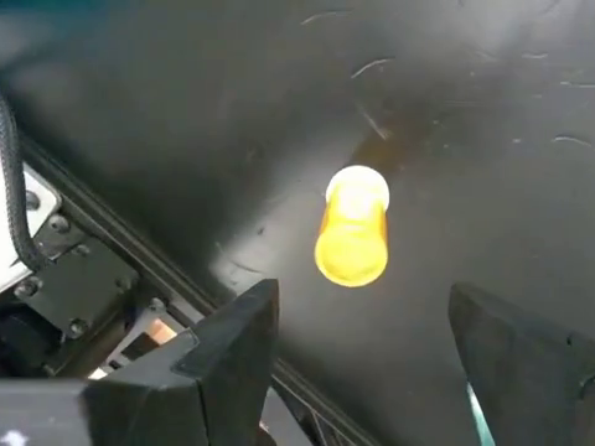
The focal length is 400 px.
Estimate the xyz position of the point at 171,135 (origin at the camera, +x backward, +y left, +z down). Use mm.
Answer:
(-195, 59, -41)

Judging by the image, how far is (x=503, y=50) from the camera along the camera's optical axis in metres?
0.157

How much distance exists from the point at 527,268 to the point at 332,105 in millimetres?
125

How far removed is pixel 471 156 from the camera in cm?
17.6

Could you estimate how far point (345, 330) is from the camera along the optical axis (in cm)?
22.4

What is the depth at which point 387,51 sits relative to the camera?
0.165m

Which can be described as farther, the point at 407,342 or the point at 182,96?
the point at 407,342

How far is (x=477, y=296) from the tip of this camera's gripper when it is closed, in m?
0.029

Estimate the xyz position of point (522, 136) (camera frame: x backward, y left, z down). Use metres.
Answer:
(-0.169, -0.099, -0.038)

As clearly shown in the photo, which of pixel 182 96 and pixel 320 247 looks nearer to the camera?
pixel 320 247

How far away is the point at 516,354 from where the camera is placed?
72 mm

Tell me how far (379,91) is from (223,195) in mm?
90

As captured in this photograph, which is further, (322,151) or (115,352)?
(115,352)

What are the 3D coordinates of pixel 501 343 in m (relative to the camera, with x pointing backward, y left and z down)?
(-0.077, -0.041, 0.024)

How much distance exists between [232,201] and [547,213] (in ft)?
0.498

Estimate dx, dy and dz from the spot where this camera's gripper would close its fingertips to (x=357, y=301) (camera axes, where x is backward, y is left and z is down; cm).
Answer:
(-10.7, -1.4, 2.3)

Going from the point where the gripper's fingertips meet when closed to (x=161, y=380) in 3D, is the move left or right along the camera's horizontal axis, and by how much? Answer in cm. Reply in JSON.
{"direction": "left", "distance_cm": 3.8}

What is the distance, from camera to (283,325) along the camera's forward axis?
9.02 inches

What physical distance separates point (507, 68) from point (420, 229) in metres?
0.080

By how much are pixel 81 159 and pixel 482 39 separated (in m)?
0.193

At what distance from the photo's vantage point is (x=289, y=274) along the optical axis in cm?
21.5

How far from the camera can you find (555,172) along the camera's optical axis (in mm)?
172

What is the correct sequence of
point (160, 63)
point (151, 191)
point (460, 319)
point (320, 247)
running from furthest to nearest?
point (151, 191) → point (160, 63) → point (320, 247) → point (460, 319)

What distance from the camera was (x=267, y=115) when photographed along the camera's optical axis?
18.4 cm

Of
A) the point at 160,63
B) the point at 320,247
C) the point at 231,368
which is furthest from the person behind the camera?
the point at 160,63

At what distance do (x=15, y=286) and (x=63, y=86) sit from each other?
9.6 cm

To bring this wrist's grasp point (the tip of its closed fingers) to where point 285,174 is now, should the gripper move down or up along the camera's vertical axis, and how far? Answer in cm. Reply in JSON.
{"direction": "up", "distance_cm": 4.3}
